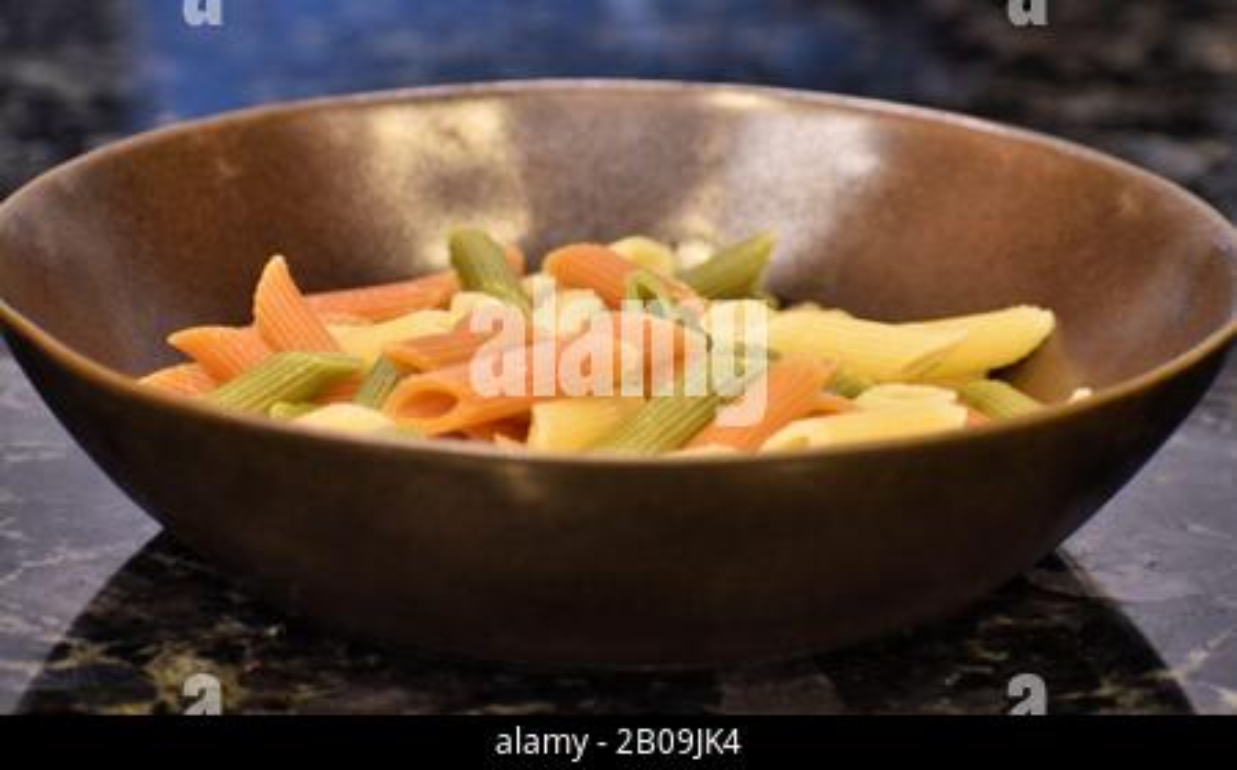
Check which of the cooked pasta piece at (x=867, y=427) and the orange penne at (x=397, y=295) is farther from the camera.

the orange penne

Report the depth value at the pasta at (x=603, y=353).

roughly 26.0 in

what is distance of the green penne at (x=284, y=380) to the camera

roughly 26.5 in

